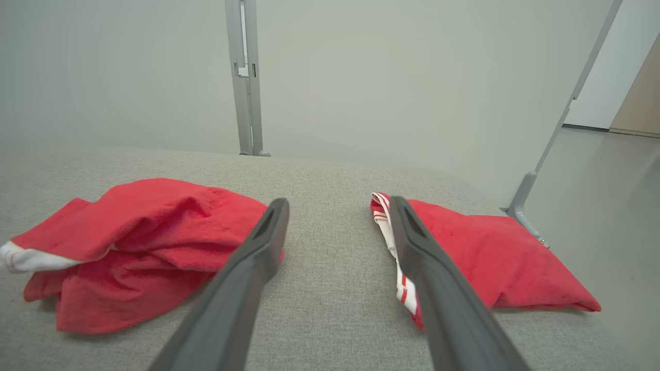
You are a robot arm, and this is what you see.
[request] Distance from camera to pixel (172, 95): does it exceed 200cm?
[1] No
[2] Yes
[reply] 1
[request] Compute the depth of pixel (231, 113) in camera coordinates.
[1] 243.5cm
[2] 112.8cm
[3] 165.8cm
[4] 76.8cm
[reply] 4
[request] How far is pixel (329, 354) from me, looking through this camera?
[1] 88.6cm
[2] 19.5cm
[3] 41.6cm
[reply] 2
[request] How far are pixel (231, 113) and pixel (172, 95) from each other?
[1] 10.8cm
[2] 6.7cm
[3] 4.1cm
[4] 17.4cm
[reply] 4
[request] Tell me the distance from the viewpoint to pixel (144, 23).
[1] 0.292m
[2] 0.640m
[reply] 2
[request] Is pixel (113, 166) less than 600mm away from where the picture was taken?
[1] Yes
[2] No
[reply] 1
